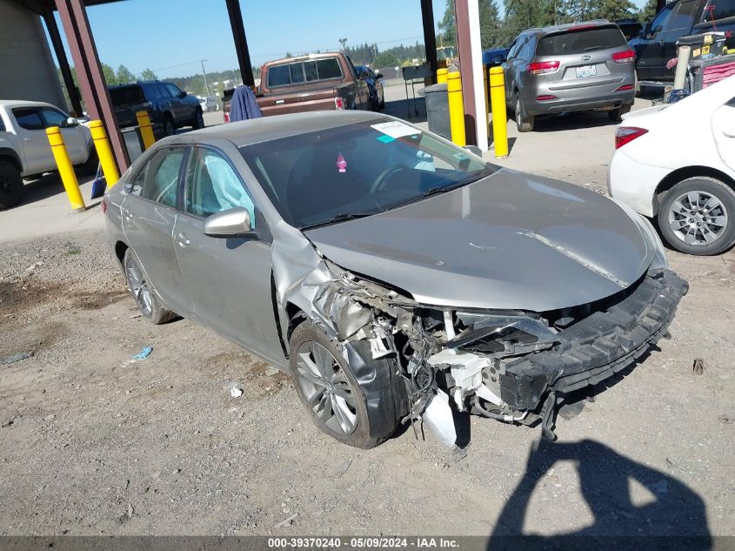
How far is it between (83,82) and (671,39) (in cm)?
1124

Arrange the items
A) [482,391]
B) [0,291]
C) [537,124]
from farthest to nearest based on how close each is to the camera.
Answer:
[537,124] > [0,291] > [482,391]

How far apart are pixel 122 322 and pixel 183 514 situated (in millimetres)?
3142

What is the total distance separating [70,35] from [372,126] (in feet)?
28.2

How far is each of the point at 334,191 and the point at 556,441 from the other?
1.90m

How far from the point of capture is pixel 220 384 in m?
4.15

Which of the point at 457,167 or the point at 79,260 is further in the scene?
the point at 79,260

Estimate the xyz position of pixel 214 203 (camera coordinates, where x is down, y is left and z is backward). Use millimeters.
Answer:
(-471, 998, -3846)

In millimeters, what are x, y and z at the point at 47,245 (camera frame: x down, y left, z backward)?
(-433, 4689, -8641)

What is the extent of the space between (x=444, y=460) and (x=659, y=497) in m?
1.00

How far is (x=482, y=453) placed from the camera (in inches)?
120

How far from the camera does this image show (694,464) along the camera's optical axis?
2.77 m

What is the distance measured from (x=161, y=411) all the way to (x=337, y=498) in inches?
64.1

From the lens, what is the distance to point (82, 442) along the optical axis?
3.71 m

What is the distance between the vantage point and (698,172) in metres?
4.86

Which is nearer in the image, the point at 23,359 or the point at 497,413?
the point at 497,413

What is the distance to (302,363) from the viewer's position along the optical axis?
3297 millimetres

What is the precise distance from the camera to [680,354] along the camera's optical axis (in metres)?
3.66

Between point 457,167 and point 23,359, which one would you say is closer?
point 457,167

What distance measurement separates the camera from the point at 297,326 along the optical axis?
323cm

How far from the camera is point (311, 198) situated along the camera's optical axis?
3533 millimetres

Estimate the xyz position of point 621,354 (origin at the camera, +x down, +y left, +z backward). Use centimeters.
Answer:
(36, -117, -271)

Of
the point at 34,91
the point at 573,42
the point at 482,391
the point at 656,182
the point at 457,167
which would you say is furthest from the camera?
the point at 34,91
